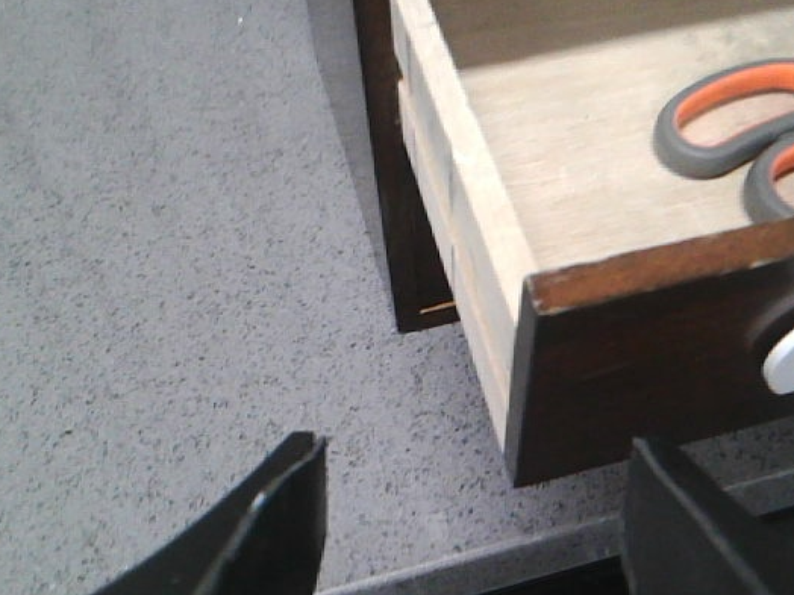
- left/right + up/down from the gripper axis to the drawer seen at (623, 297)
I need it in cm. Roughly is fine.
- The in-plane displacement from the gripper axis to the drawer seen at (623, 297) amounts to 3 cm right and 2 cm up.
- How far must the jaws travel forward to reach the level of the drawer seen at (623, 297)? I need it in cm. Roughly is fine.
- 3 cm from the fingertips.
